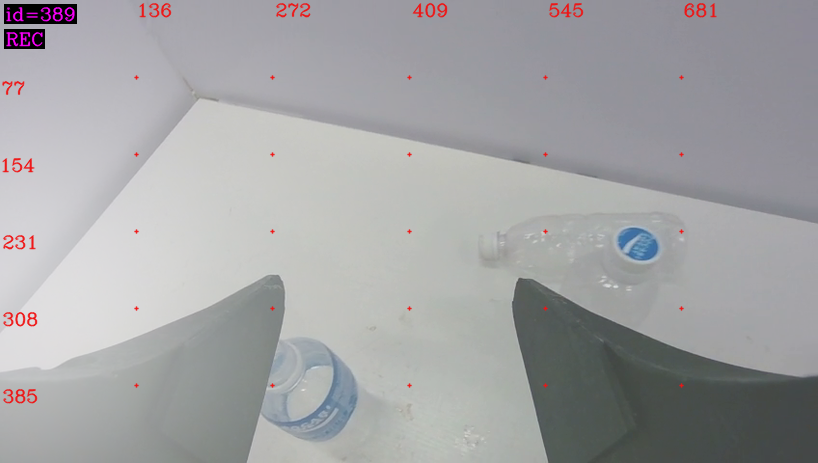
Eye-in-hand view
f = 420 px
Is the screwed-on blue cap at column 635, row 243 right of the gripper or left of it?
Right

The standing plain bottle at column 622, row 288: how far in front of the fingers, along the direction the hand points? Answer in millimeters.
About 72 millimeters

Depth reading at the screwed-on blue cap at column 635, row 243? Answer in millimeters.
About 261 millimeters

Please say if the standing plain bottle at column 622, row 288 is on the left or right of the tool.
Right

